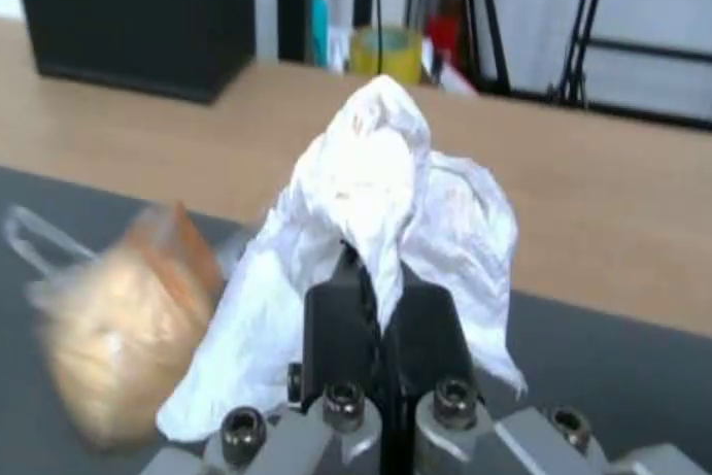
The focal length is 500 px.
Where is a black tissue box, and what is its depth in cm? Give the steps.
Pixel: (163, 27)
Edges: (26, 18), (253, 20)
Apparent size = √((253 - 26)² + (20 - 18)²) = 227 px
Physical size ≈ 23.2 cm
Depth = focal length · physical size / apparent size = 500 · 23.2 / 227 = 51.1 cm
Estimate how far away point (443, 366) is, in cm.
10.6
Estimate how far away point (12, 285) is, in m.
0.299
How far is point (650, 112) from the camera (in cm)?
246.1
